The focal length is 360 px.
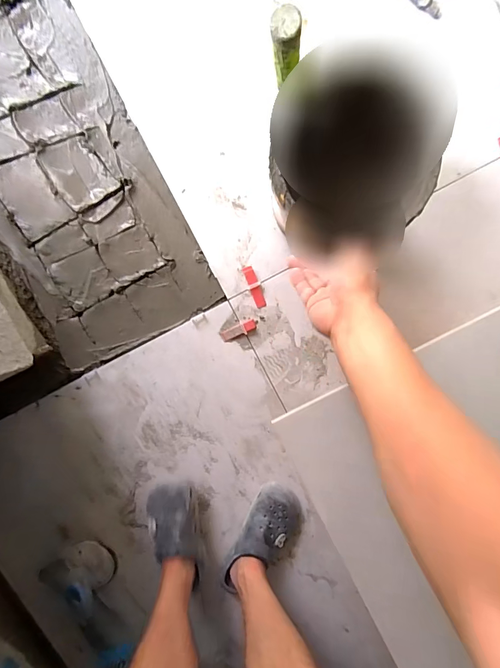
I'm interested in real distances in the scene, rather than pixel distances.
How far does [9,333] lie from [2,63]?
54.3 centimetres

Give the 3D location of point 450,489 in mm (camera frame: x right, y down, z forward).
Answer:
(132, 103, 230)

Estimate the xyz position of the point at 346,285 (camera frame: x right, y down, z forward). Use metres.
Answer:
(0.098, -0.048, 0.362)

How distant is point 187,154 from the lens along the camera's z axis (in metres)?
0.754

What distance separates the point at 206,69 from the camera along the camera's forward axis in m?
0.747

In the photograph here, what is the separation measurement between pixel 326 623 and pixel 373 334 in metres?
0.897

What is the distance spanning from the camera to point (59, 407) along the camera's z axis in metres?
0.786

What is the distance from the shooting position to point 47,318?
774 millimetres

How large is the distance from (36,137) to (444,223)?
0.853 m

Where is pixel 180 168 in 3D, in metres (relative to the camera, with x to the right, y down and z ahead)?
(-0.142, -0.336, 0.753)

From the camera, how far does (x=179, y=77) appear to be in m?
0.747

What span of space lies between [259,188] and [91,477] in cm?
72.9

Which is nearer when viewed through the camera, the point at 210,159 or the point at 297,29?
the point at 297,29

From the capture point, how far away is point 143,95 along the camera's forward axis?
2.428 ft

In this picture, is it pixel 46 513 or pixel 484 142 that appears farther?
pixel 46 513

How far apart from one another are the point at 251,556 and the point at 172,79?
3.270ft

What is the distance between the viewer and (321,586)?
33.35 inches

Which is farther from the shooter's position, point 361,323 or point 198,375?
point 198,375

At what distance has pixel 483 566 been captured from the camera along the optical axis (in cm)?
20.2

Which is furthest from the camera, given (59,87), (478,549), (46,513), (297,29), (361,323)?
(46,513)

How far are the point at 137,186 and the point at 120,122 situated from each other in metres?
0.127

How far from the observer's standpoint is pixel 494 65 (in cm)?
73.8

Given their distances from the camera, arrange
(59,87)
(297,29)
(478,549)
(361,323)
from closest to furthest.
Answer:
(478,549) → (361,323) → (297,29) → (59,87)
